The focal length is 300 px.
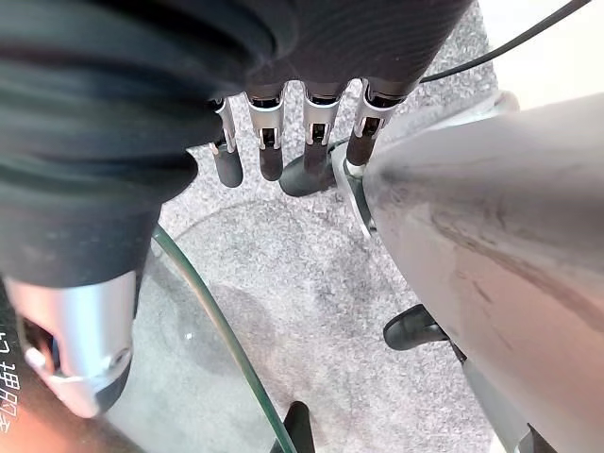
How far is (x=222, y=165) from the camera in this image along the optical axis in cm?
13.8

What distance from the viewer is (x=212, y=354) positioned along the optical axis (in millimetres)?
686

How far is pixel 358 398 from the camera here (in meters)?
0.678

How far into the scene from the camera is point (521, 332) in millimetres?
61

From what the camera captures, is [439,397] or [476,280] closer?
[476,280]

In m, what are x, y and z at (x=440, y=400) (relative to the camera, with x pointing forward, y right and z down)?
(0.652, 0.328, 0.344)

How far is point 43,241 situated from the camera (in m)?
0.042

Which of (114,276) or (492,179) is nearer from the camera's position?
(114,276)

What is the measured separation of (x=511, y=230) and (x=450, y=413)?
2.529ft

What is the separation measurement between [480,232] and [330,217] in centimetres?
50.2

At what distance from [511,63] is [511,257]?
2.046 feet

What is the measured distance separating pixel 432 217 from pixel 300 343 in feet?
2.014

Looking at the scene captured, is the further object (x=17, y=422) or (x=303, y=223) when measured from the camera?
(x=303, y=223)

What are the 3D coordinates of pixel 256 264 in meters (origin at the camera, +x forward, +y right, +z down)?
(0.615, -0.066, 0.048)

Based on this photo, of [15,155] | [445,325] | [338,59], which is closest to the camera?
[15,155]

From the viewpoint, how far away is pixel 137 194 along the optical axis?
0.048 m

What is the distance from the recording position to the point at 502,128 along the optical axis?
92 millimetres

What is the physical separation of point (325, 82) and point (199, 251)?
582 mm

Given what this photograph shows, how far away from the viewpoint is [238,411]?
72.0 cm

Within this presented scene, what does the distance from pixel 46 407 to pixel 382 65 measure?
0.325 meters

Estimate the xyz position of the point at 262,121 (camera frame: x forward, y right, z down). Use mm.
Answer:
(131, -11, -53)

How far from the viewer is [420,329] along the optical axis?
22.54 inches

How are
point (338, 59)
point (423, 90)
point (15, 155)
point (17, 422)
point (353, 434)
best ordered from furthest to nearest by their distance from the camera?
point (353, 434), point (423, 90), point (17, 422), point (338, 59), point (15, 155)
